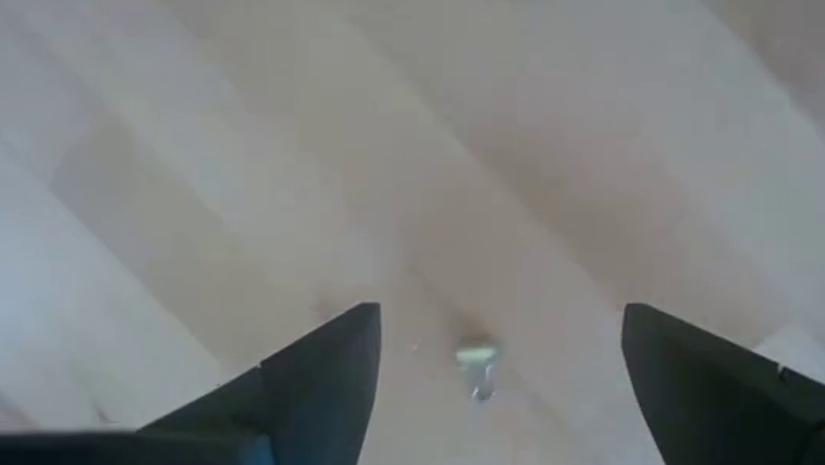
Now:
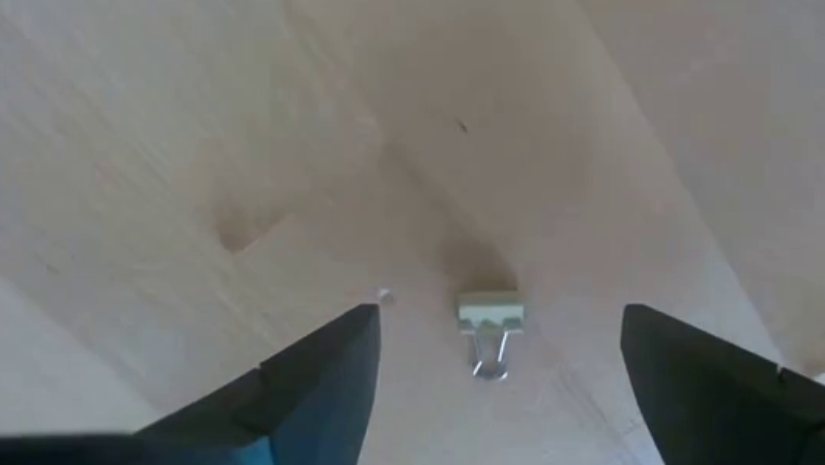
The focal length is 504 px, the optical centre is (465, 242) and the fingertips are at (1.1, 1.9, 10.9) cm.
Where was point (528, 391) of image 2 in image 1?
[509, 411]
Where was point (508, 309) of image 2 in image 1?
[488, 350]
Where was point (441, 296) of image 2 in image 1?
[446, 348]
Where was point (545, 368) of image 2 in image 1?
[522, 393]
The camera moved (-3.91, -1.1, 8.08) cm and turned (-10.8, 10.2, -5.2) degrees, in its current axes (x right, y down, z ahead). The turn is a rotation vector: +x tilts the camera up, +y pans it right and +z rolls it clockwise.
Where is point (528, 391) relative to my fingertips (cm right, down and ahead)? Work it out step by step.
Same point in image 1: (509, 411)
Lens distortion: small
With the camera's turn undone = (509, 411) rotated by (10.8, -10.2, 5.2) degrees = (408, 310)
Shift in x = 408 - 528 = -120 px
Pixels from centre = 408 - 465 = -57 px
Depth = (focal length * move right - pixels from centre * move ahead) / shift = (504 * (-3.91) - (-57) * 8.08) / (-120) = (-1970.64 - (-460.56)) / (-120) = -1510.08 / (-120) = 12.6 cm
Right of the camera = (x - centre x) * depth / focal length = (528 - 465) * 12.6 / 504 = 1.6 cm
Down from the camera = (y - centre y) * depth / focal length = (391 - 242) * 12.6 / 504 = 3.7 cm
From the fingertips = (right, down, depth) - fingertips = (1.6, 3.7, 12.6) - (1.1, 1.9, 10.9) = (0.5, 1.8, 1.7) cm
Between the fingers? no
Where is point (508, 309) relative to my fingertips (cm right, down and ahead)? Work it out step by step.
Same point in image 1: (488, 350)
Lens distortion: small
With the camera's turn undone = (488, 350) rotated by (10.8, -10.2, 5.2) degrees = (393, 251)
Shift in x = 393 - 508 = -115 px
Pixels from centre = 393 - 465 = -72 px
Depth = (focal length * move right - pixels from centre * move ahead) / shift = (504 * (-3.91) - (-72) * 8.08) / (-115) = (-1970.64 - (-581.76)) / (-115) = -1388.88 / (-115) = 12.1 cm
Right of the camera = (x - centre x) * depth / focal length = (508 - 465) * 12.1 / 504 = 1.0 cm
Down from the camera = (y - centre y) * depth / focal length = (309 - 242) * 12.1 / 504 = 1.6 cm
From the fingertips = (right, down, depth) - fingertips = (1.0, 1.6, 12.1) - (1.1, 1.9, 10.9) = (-0.1, -0.3, 1.2) cm
Between the fingers? maybe
